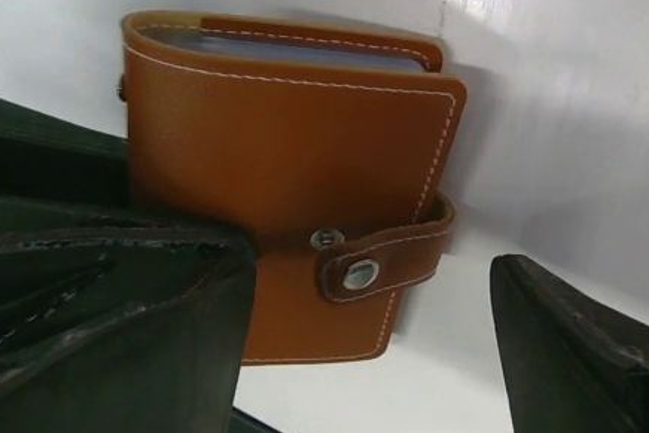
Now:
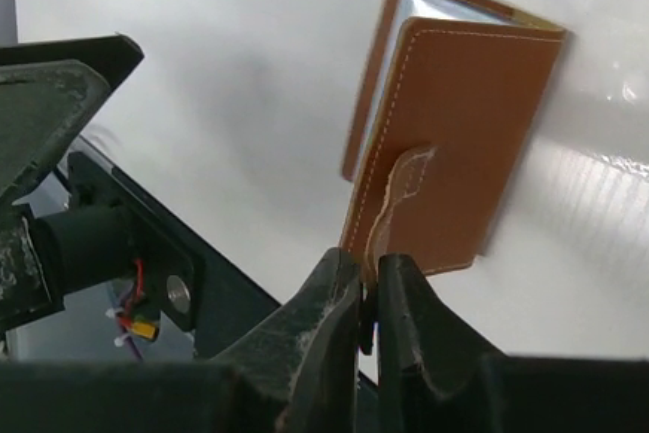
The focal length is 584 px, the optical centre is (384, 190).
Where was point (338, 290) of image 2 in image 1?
on the gripper
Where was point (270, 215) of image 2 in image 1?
hidden
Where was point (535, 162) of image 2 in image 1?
hidden
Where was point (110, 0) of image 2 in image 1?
out of view
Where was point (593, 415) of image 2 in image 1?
on the gripper
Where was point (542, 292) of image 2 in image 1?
hidden
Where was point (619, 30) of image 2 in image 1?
out of view
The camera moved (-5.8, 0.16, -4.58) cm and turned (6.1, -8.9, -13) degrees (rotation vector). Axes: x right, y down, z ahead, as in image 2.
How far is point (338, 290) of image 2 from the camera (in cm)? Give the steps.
Match in image 1: it moves with the camera, so can't triangulate
Depth by eye ≈ 10.8 cm
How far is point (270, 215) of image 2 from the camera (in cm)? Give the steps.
Match in image 1: hidden, so can't triangulate
Depth by eye ≈ 33.2 cm
